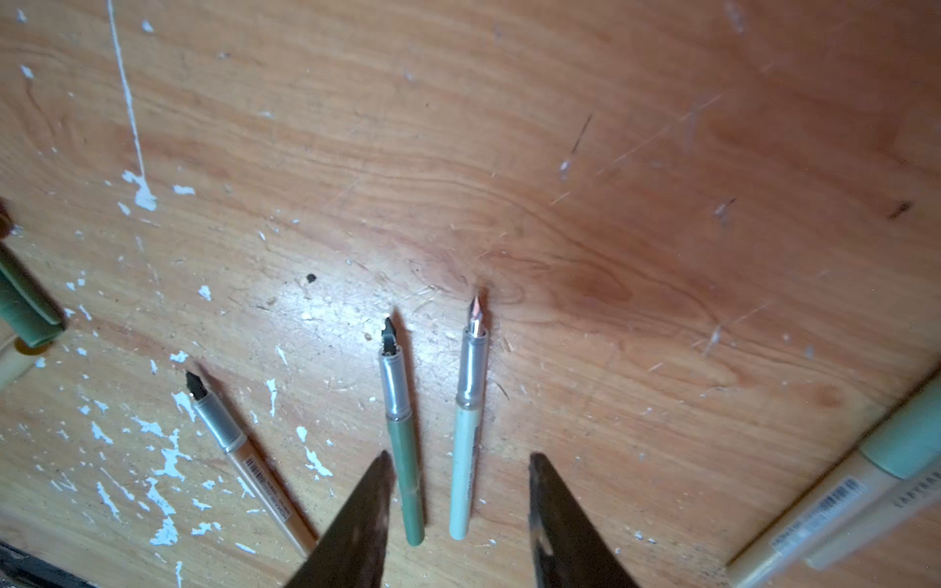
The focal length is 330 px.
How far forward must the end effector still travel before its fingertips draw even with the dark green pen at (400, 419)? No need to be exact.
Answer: I'd say 4 cm.
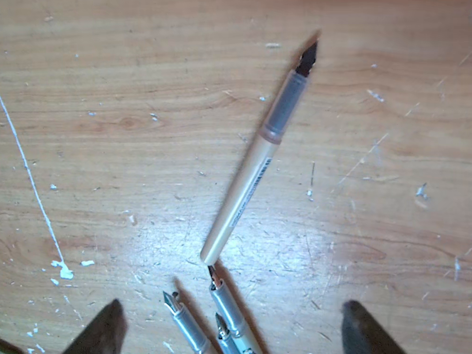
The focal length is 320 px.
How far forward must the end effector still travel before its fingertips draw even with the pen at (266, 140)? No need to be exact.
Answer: I'd say 7 cm.
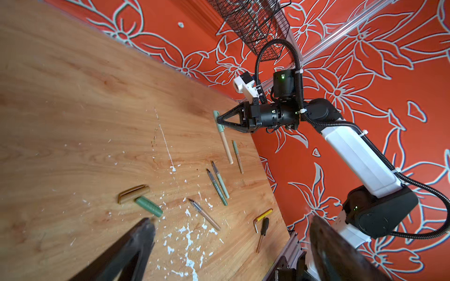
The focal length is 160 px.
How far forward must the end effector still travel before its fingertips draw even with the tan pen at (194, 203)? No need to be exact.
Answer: I'd say 23 cm.
